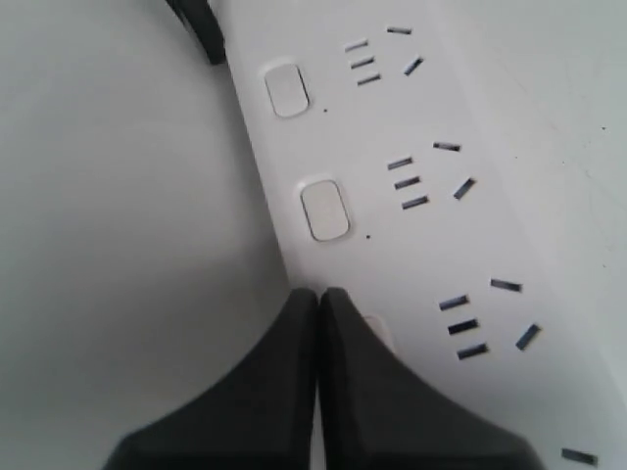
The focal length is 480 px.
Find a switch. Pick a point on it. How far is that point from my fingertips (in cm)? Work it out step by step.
Where the fingertips would meet: pixel (318, 351), depth ≈ 12.0 cm
Switch: pixel (284, 80), depth ≈ 14.8 cm
Ahead = object depth − fingertip depth = 14.8 − 12.0 = 2.8 cm
Right of the fingertips ≈ -1.0 cm
Down from the fingertips ≈ -7.5 cm
Total distance = √(ahead² + right² + down²) = √(2.8² + (-1.0)² + (-7.5)²) = 8.1 cm
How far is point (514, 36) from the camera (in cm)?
16.4
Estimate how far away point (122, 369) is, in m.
0.153
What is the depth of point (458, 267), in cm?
12.5
